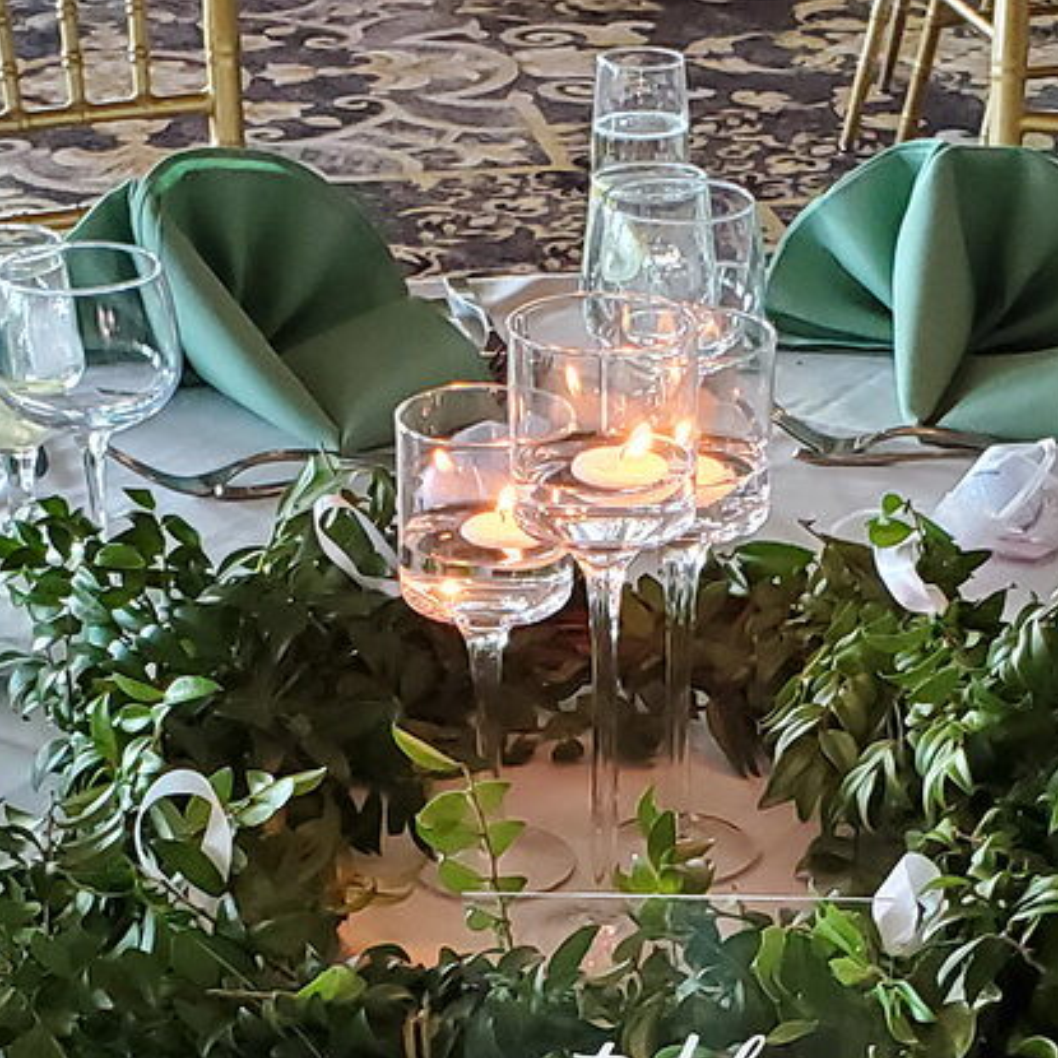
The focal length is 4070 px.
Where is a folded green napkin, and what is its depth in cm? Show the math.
Position in the image: (289, 294)
Opposite edges: (136, 179), (414, 391)
Apparent size = √((414 − 136)² + (391 − 179)²) = 350 px
Actual size ≈ 14.5 cm
Distance = focal length × actual size / apparent size = 4070 × 14.5 / 350 = 168.6 cm
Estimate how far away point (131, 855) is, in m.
1.21
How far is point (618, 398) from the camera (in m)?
1.25
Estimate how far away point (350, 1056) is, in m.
1.16
